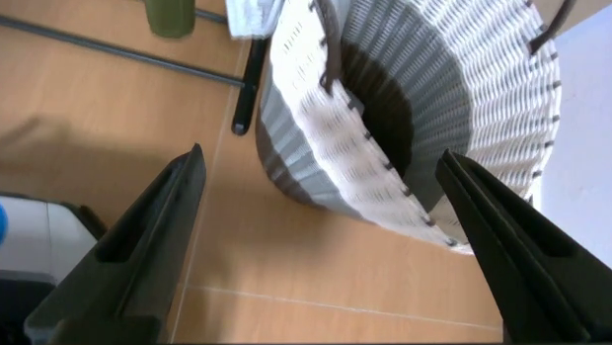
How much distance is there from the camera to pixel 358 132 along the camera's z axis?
13.16 inches

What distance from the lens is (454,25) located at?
539 mm

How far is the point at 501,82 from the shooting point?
48.6 centimetres

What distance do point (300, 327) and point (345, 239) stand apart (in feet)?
0.743

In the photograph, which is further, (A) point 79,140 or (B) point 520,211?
(A) point 79,140

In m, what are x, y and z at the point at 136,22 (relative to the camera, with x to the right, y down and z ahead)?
(-0.392, -0.347, 0.727)

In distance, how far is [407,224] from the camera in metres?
0.372

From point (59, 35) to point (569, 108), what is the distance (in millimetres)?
1261

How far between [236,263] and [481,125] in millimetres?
549

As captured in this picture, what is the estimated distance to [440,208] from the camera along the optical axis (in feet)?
1.592

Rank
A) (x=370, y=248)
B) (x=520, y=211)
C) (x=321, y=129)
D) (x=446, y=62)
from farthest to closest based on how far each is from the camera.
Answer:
(x=370, y=248)
(x=446, y=62)
(x=321, y=129)
(x=520, y=211)

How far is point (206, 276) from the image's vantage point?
68.1 cm

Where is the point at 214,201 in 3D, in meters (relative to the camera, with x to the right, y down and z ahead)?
(-0.205, 0.064, 0.714)

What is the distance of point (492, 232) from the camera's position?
0.469ft

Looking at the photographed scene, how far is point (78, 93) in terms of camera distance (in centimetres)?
67.1

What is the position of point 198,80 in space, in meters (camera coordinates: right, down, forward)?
(-0.251, -0.215, 0.745)

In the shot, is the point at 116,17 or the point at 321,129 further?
the point at 116,17

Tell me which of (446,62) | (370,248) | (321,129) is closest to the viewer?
(321,129)

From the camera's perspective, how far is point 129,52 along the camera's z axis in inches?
27.73

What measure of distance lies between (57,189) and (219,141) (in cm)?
33.9

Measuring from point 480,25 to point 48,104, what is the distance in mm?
829

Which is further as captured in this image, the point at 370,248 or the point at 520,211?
the point at 370,248

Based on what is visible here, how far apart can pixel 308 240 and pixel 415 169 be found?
291 millimetres
